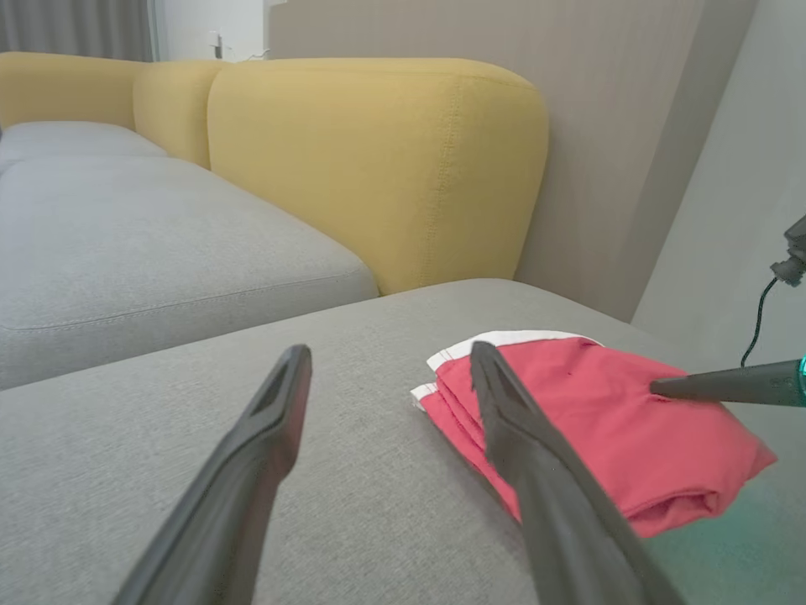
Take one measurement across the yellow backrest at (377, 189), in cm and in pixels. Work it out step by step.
True span ≈ 42.3 cm
Endpoints: (377, 59), (377, 284)
Apparent span = 284 − 59 = 225 px
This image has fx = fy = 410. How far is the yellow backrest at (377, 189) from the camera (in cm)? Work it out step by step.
Depth = focal length × true span / apparent span = 410 × 42.3 / 225 = 77.1 cm
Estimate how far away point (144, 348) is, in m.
0.509
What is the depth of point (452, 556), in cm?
21.5
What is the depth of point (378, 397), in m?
0.324
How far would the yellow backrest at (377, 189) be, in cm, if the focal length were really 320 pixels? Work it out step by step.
Depth = focal length × true span / apparent span = 320 × 42.3 / 225 = 60.2 cm
